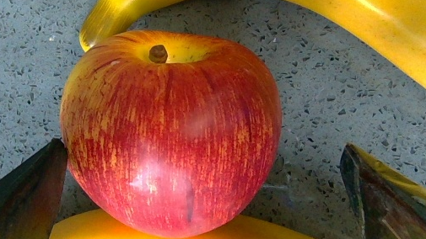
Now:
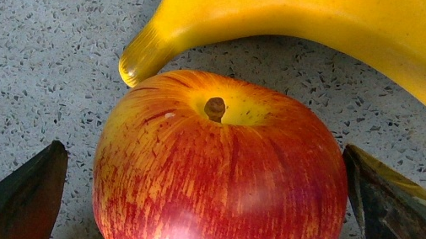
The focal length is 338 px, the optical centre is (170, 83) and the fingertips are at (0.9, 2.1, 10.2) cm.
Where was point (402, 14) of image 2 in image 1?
out of view
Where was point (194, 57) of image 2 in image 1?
[151, 23]
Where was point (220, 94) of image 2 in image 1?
[164, 44]
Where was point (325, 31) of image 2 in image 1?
out of view
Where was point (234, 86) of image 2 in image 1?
[179, 38]
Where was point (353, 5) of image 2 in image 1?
out of view
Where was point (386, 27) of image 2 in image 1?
out of view
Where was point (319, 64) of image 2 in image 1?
[265, 13]
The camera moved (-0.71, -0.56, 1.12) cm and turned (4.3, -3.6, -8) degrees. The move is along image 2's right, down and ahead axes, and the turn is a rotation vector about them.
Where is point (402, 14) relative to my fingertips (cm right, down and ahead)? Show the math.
In image 1: out of view, so can't triangulate
Depth by eye ~ 11.1 cm
Right of the camera = (x - centre x) * depth / focal length = (402 - 170) * 11.1 / 338 = 7.6 cm
Down from the camera = (y - centre y) * depth / focal length = (14 - 83) * 11.1 / 338 = -2.3 cm
From the fingertips = (right, down, depth) - fingertips = (7.6, -2.3, 11.1) - (0.9, 2.1, 10.2) = (6.7, -4.4, 0.9) cm
Would closing now pinch that exact spot? no
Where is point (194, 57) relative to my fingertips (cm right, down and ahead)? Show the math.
In image 1: (151, 23)
Lens distortion: small
With the camera's turn undone = (151, 23) rotated by (-4.3, 3.6, 8) degrees = (179, 48)
Shift in x = 179 - 194 = -15 px
Pixels from centre = 179 - 170 = 9 px
Depth = (focal length * move right - pixels from centre * move ahead) / shift = (338 * (-0.71) - 9 * 1.12) / (-15) = (-239.98 - 10.08) / (-15) = -250.06 / (-15) = 16.7 cm
Right of the camera = (x - centre x) * depth / focal length = (194 - 170) * 16.7 / 338 = 1.2 cm
Down from the camera = (y - centre y) * depth / focal length = (57 - 83) * 16.7 / 338 = -1.3 cm
From the fingertips = (right, down, depth) - fingertips = (1.2, -1.3, 16.7) - (0.9, 2.1, 10.2) = (0.3, -3.4, 6.5) cm
Would closing now pinch that exact spot? no
